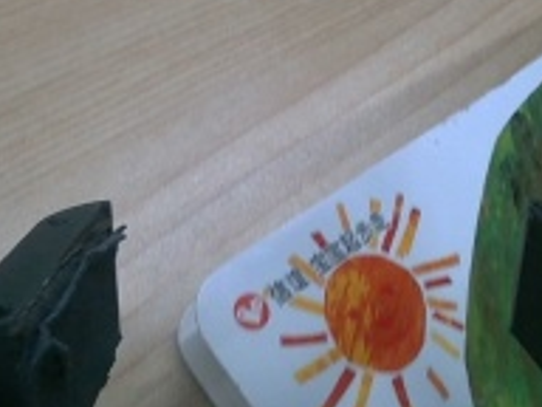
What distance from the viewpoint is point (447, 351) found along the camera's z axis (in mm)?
140

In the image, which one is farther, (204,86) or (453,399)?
(204,86)

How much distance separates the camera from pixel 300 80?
172 mm

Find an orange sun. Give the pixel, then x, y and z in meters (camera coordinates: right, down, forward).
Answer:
(374, 306), at (0.024, 0.024, 0.141)

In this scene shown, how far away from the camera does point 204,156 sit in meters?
0.16

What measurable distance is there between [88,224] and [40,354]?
2.5 centimetres

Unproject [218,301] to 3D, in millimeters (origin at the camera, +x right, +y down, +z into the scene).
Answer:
(-12, 22, 135)

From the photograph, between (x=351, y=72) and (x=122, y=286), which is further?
(x=351, y=72)

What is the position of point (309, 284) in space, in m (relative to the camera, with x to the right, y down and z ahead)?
(0.009, 0.018, 0.140)

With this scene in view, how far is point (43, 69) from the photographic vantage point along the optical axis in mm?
156

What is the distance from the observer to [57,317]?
0.07m

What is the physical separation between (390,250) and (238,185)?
4.2cm

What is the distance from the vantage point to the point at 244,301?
13.6 cm

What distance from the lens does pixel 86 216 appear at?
90 millimetres

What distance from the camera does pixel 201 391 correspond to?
0.14 meters

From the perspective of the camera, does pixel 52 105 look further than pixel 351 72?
No

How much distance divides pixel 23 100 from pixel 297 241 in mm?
77
